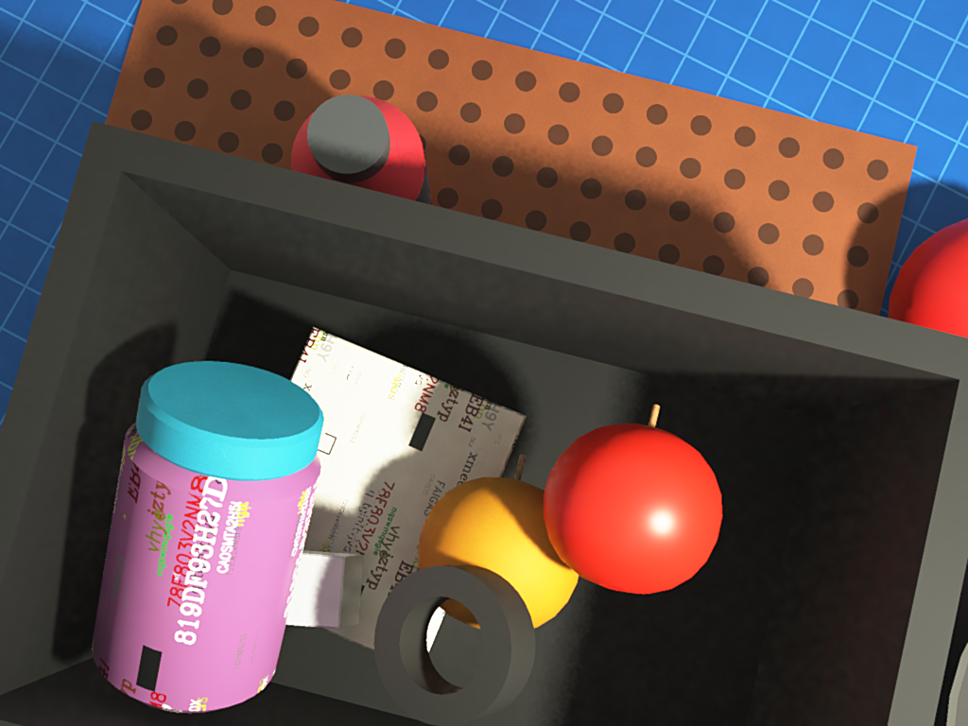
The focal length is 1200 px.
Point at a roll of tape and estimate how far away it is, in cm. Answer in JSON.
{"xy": [411, 653], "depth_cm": 41.4}
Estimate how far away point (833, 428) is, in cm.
50.6
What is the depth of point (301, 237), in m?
0.422
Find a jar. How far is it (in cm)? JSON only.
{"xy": [206, 535], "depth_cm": 37.6}
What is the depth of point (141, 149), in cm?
38.5
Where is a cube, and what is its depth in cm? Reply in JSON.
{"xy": [327, 590], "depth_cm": 44.5}
